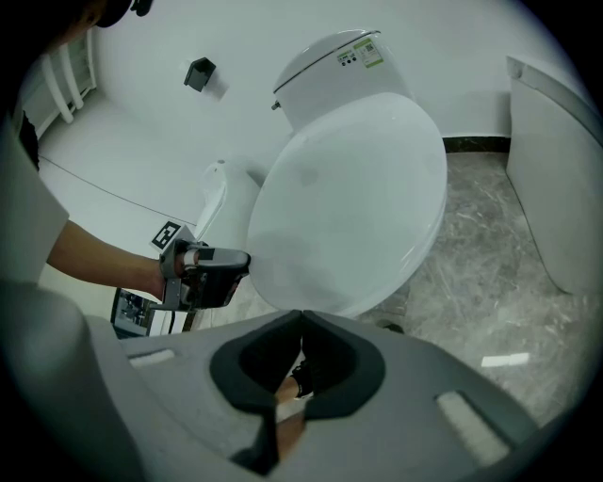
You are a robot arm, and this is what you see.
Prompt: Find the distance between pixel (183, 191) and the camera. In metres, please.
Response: 1.226 m.

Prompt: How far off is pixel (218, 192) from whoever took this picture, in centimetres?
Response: 93.1 cm.

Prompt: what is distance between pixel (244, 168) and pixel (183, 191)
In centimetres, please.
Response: 76.4 cm.

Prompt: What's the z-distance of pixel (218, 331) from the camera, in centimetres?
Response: 6.5 cm.

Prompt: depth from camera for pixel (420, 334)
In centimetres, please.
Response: 30.4 cm.

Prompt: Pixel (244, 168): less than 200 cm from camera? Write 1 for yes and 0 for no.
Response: 1

